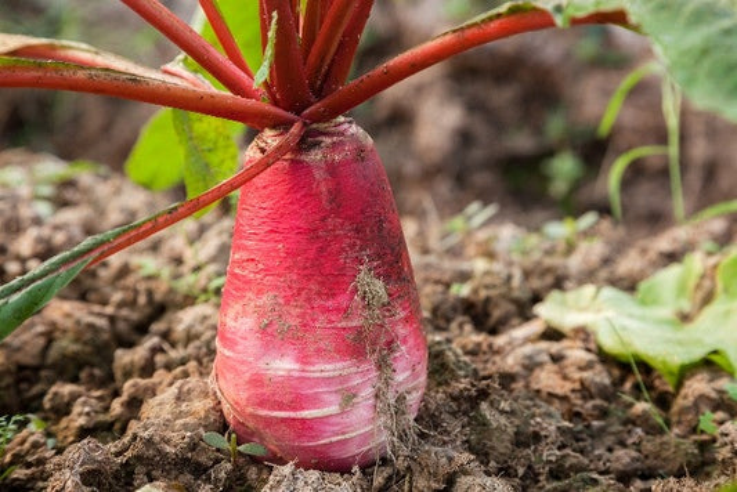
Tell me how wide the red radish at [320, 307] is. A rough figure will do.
7 cm.
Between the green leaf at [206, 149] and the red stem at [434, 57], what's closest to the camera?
The red stem.
